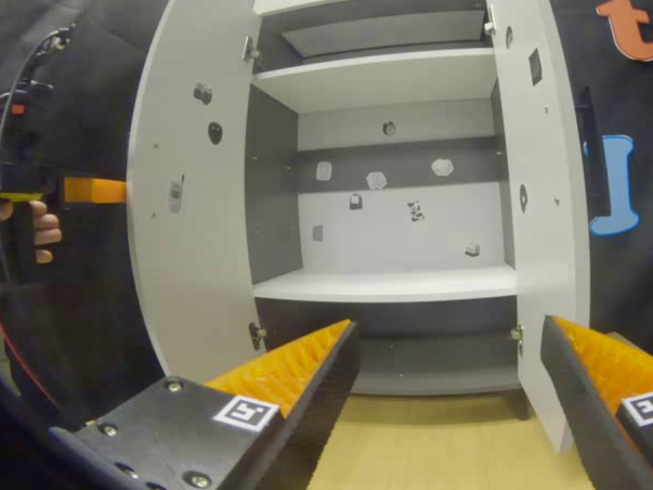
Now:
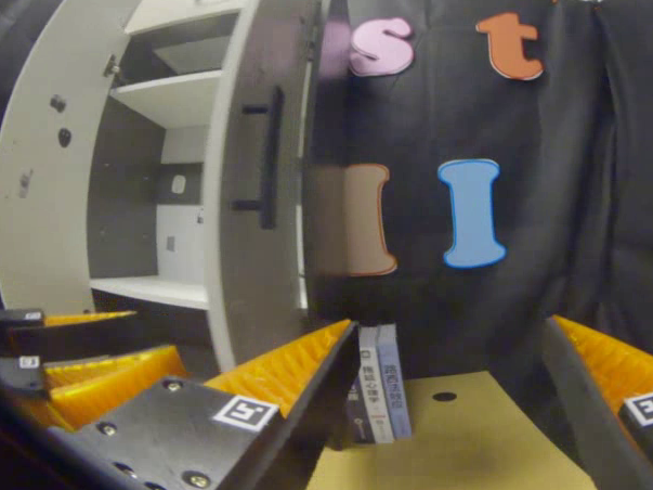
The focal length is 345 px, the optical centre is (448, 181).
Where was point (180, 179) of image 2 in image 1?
[325, 166]
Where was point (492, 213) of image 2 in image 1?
[628, 184]
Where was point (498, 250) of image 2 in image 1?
[633, 218]
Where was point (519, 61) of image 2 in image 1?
[638, 43]
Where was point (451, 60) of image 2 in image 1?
[578, 41]
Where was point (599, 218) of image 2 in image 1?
out of view
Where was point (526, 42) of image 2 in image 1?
[641, 26]
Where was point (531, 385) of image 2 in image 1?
[650, 342]
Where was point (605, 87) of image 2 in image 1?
out of view
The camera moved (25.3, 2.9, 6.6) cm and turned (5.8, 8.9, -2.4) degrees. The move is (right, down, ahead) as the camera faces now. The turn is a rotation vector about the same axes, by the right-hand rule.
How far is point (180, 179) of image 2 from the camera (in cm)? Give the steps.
In image 1: (325, 166)
Lens distortion: too large to triangulate
Depth ≈ 69.1 cm
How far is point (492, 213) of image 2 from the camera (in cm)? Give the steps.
In image 1: (628, 184)
Lens distortion: too large to triangulate
Depth ≈ 88.5 cm
